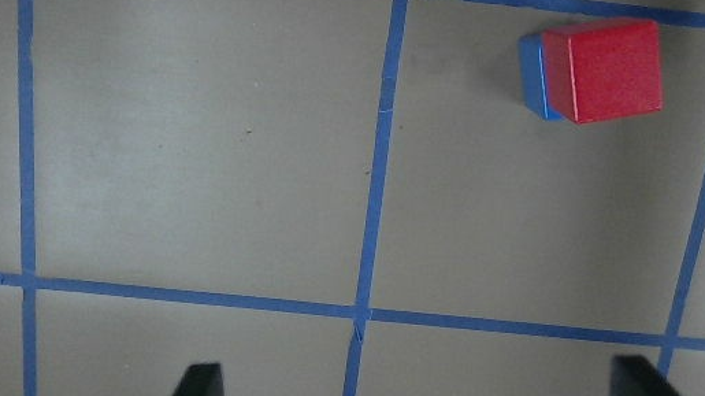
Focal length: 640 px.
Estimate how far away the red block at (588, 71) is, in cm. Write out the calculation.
Actual size ~ 6.0 cm
Endpoints: (547, 76), (658, 64)
Size in pixels = sqrt((658 - 547)**2 + (76 - 64)**2) = 112 px
Distance from the camera = focal length * actual size / size in pixels = 640 * 6.0 / 112 = 34.3 cm
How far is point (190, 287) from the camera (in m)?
0.471
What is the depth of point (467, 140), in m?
0.448
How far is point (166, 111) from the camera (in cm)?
44.0
